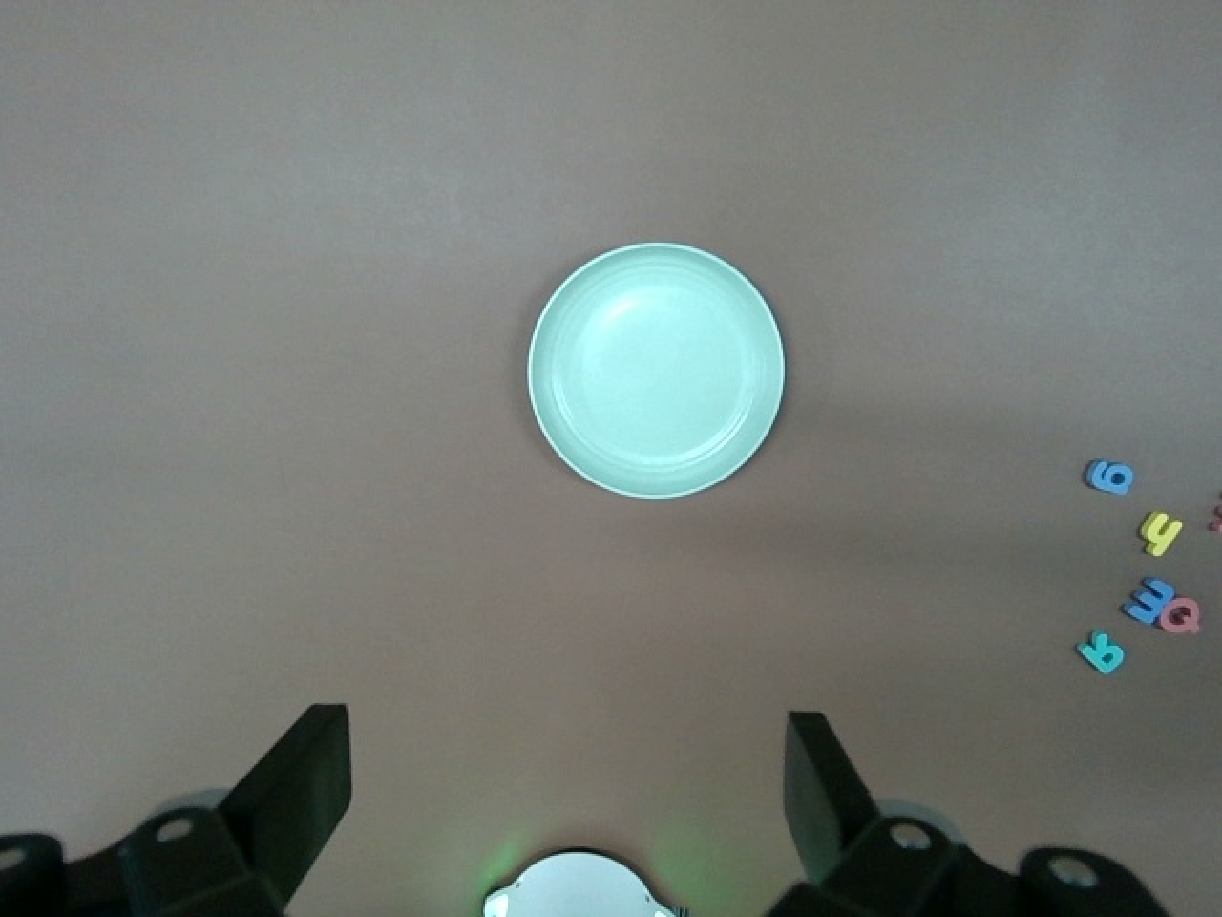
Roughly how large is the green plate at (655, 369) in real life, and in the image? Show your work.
Physical size: about 20.0 cm
Opposite edges: (527, 370), (783, 370)
Size in pixels = 783 - 527 = 256 px
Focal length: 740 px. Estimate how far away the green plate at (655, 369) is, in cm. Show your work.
Distance from the camera = focal length * physical size / size in pixels = 740 * 20.0 / 256 = 57.8 cm
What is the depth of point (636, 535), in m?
0.636
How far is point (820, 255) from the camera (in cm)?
57.7
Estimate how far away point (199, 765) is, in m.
0.706
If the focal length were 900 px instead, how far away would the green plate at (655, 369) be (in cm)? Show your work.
Distance from the camera = focal length * physical size / size in pixels = 900 * 20.0 / 256 = 70.3 cm
